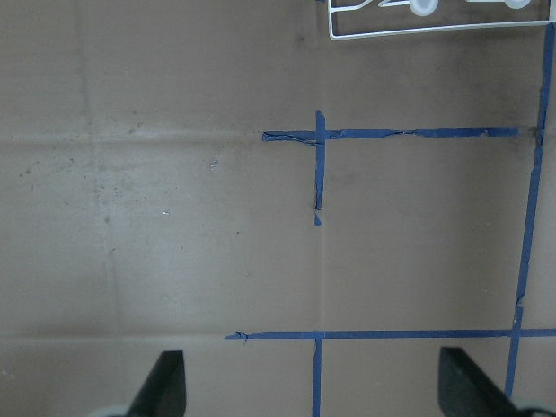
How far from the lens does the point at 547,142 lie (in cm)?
45.3

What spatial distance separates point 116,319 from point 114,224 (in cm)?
12.0

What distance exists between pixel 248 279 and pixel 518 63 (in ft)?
1.236

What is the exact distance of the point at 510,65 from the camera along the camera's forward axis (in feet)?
1.433

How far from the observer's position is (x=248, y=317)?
50.6cm

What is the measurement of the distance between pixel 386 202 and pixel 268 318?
19.7cm

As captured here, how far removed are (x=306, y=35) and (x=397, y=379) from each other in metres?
0.420

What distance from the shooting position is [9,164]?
46.8 centimetres

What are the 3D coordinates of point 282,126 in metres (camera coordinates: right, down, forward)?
(0.005, -0.090, 0.455)

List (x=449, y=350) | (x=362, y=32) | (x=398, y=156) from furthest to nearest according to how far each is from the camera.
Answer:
1. (x=398, y=156)
2. (x=362, y=32)
3. (x=449, y=350)

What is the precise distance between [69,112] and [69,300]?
22.3 cm

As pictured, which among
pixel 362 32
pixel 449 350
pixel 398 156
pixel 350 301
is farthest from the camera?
pixel 350 301

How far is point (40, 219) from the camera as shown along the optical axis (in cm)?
48.2

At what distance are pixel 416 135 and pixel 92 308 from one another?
16.87 inches

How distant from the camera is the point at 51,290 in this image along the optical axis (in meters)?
0.502

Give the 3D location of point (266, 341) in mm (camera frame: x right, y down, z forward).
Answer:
(-14, 164, 513)

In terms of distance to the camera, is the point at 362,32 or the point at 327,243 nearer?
the point at 362,32

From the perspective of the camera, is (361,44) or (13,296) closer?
(361,44)

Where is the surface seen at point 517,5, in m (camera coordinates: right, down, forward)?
(0.162, -0.137, 0.280)

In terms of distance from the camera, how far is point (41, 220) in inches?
19.00

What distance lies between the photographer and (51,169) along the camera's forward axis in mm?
469

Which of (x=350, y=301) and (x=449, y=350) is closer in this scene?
(x=449, y=350)

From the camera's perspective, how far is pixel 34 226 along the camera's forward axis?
0.484m
